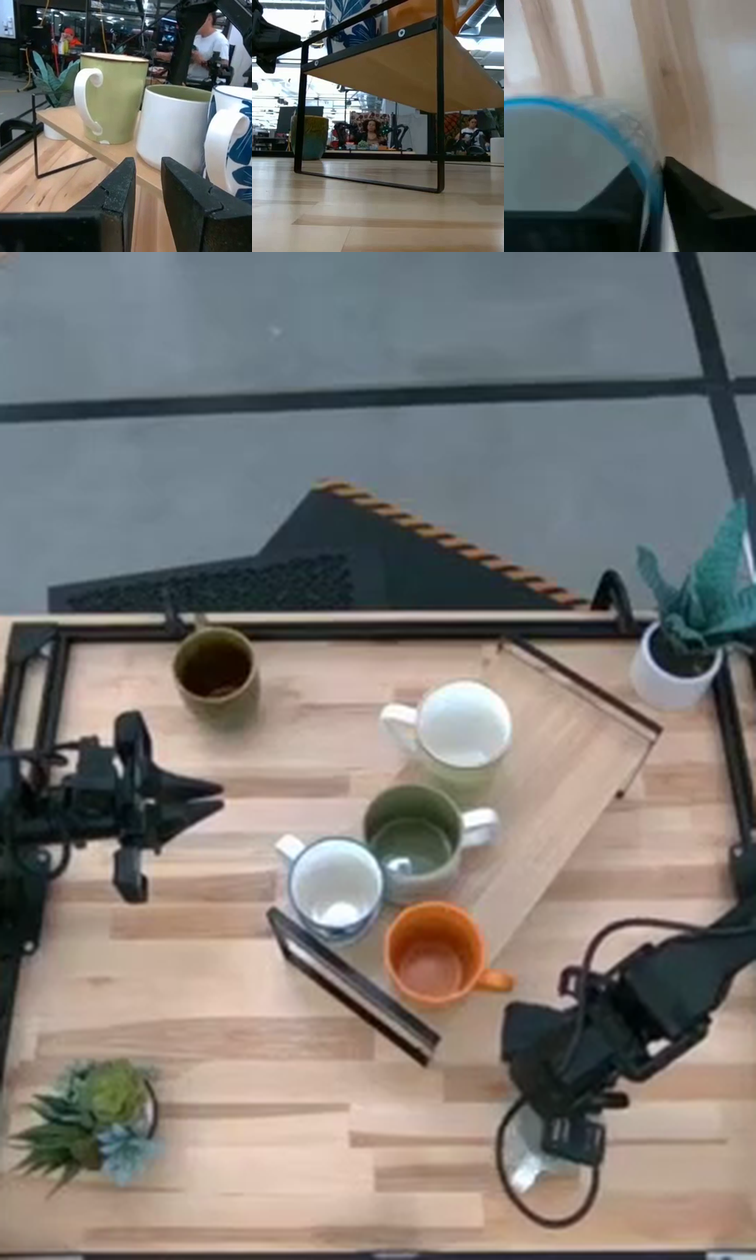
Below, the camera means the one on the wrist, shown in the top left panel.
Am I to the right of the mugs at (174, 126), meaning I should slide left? no
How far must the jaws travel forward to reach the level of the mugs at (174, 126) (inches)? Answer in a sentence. The forward distance from the fingertips along the gripper's pointing direction to the mugs at (174, 126) is 5.0 inches.
